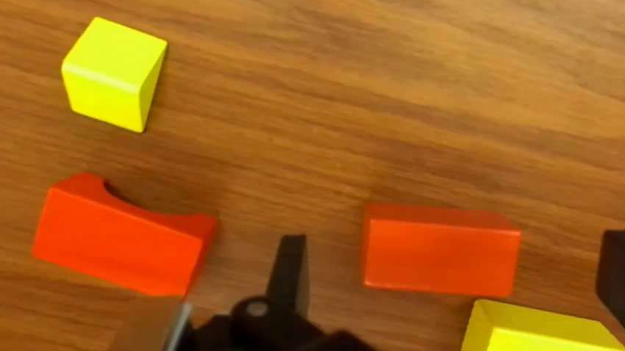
The distance from the camera to the orange block near (440, 255) is 20.8 cm.
The distance separating the spot at pixel (442, 33) and the spot at pixel (560, 89) is roughly 5.6 cm.
From where the picture was taken, the yellow block near (548, 346) is about 21.0 cm away.
